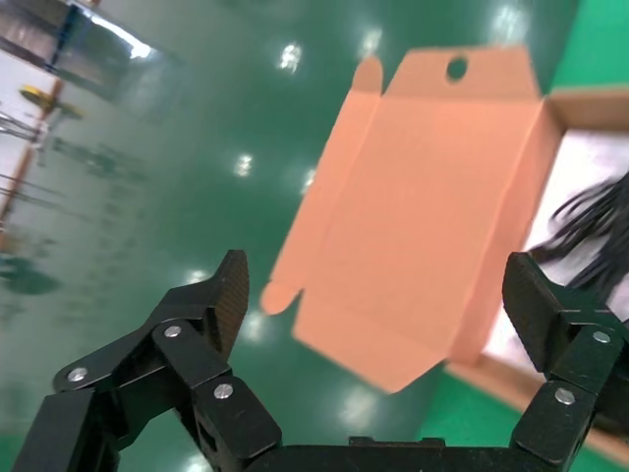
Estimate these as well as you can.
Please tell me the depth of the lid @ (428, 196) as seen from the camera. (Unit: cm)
37.7 cm
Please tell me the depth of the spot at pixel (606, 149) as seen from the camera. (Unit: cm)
31.5 cm
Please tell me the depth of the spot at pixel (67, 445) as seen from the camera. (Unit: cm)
8.0 cm
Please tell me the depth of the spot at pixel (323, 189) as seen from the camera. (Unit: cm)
47.7 cm
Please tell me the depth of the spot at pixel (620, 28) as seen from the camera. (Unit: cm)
33.5 cm
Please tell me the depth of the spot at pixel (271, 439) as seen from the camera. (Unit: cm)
7.7 cm
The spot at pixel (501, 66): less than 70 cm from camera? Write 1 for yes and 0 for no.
1
